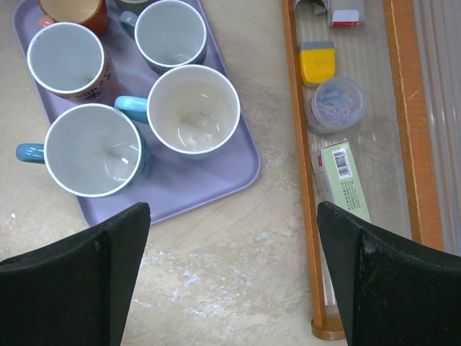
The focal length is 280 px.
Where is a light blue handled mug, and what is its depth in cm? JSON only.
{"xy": [168, 32], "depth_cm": 30.0}
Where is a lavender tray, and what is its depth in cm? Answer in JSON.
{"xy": [181, 184], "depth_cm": 34.8}
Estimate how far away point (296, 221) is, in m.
0.361
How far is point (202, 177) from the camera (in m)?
0.351
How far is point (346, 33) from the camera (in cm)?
38.0
